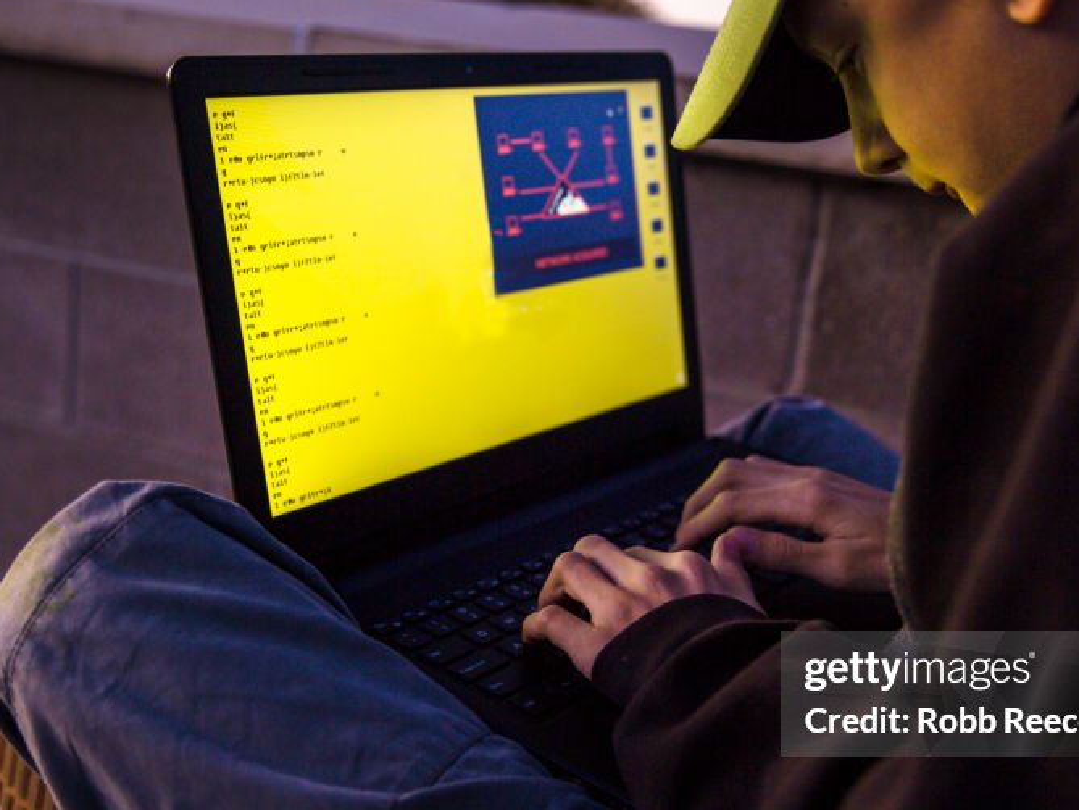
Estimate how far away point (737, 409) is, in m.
1.658
